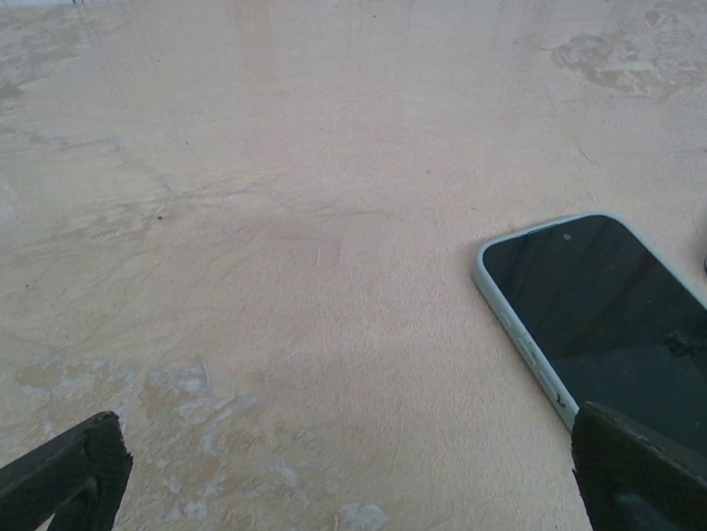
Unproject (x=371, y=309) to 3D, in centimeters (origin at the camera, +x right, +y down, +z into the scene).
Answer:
(0.7, 1.8, 19.2)

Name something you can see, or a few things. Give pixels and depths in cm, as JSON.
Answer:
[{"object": "pale case", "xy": [608, 327], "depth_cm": 17.7}]

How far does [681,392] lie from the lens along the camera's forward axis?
16.1cm

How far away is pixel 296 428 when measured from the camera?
161 mm

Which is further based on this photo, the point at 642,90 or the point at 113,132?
the point at 642,90

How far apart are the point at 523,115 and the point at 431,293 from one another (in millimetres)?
146

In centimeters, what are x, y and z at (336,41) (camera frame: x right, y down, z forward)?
(-1.2, -16.1, 33.4)

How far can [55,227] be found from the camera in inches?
8.62

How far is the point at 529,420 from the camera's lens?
163 mm

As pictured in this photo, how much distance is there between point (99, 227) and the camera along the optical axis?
8.63 inches

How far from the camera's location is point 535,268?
0.19 meters

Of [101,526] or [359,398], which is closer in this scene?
[101,526]

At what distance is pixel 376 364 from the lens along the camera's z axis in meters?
0.18

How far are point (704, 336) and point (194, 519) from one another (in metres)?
0.19

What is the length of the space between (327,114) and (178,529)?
0.22m

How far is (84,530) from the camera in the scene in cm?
8.0

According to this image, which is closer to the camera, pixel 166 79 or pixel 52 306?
pixel 52 306

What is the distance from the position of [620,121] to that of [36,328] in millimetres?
318
